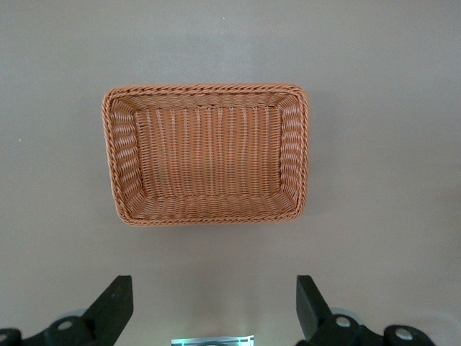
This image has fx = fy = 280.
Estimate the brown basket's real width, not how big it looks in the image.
23.8cm.

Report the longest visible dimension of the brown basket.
34.0cm.

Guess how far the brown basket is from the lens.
45.1cm.

